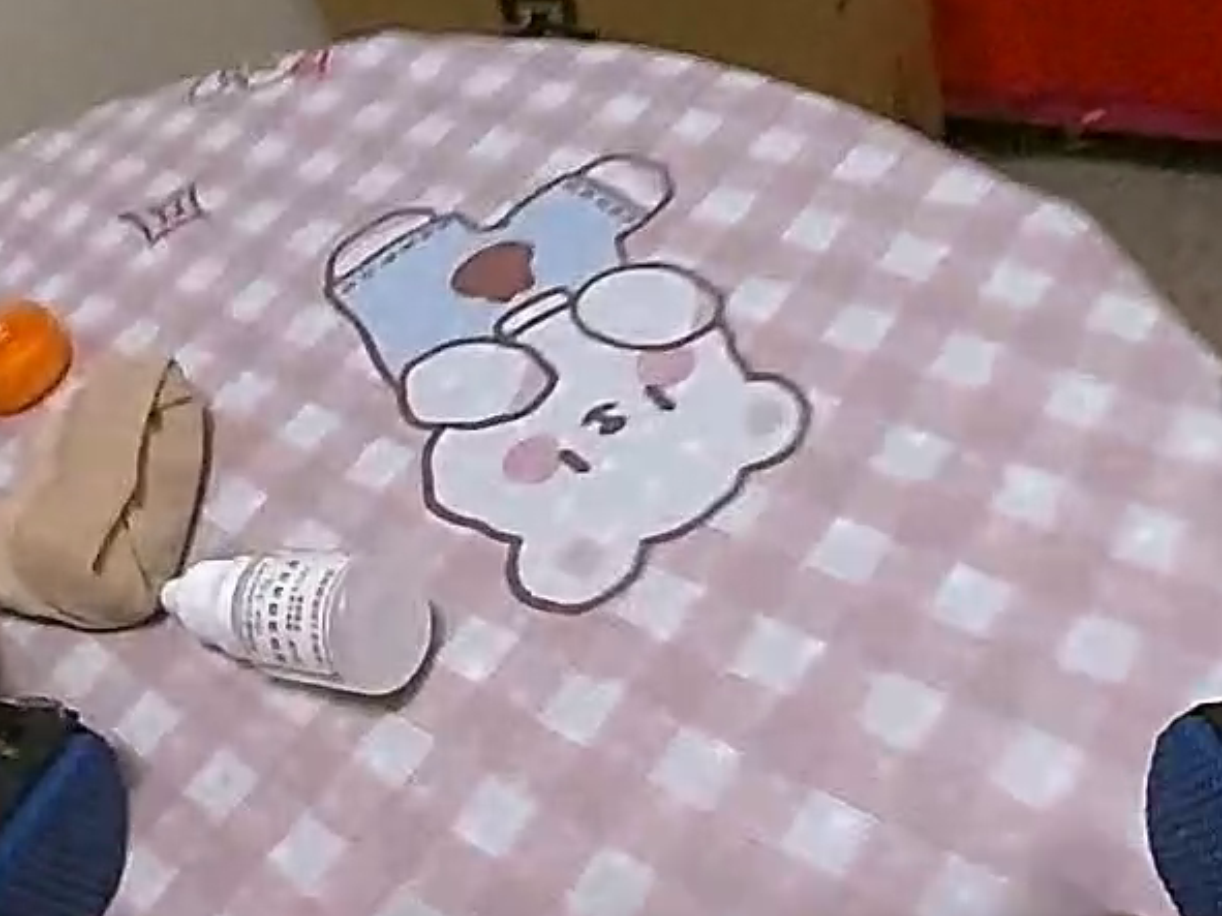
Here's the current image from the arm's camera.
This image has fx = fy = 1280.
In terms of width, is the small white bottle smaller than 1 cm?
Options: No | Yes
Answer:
No
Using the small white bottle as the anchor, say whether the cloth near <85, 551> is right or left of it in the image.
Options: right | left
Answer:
left
